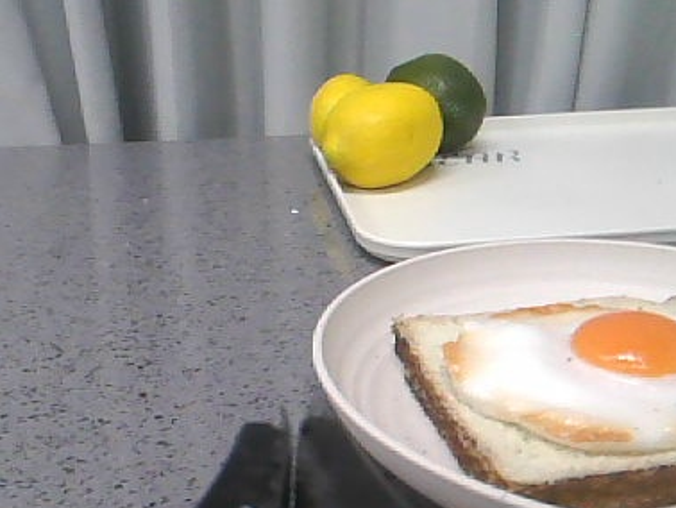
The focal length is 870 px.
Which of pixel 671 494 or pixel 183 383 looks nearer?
pixel 671 494

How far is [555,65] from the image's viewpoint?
0.726m

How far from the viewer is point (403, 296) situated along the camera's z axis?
1.166 feet

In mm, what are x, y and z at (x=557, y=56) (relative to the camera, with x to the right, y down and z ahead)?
(175, -158, 723)

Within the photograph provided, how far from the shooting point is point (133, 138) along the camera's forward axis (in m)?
0.739

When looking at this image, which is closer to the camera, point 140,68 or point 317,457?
point 317,457

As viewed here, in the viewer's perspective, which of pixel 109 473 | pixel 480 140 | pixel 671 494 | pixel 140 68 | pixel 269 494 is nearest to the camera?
pixel 269 494

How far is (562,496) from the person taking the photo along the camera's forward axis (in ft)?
0.780

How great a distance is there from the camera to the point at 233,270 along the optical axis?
43.2 cm

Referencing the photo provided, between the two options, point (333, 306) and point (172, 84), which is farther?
point (172, 84)

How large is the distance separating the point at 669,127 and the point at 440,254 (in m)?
0.377

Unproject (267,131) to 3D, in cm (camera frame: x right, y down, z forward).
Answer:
(-5.9, -10.1, 72.5)

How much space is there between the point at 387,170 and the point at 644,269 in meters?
0.192

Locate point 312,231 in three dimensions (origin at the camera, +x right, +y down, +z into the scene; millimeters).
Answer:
(-14, -12, 484)

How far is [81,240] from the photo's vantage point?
1.568ft

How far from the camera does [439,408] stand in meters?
0.283

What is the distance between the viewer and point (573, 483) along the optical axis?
0.238m

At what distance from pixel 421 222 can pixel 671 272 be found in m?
0.154

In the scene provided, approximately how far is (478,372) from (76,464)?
131 millimetres

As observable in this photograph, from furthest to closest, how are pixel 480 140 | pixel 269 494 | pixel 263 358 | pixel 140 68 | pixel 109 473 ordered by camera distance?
pixel 140 68, pixel 480 140, pixel 263 358, pixel 109 473, pixel 269 494

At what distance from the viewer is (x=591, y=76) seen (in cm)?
73.5

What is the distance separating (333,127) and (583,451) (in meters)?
0.319

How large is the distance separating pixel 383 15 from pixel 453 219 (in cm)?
28.8
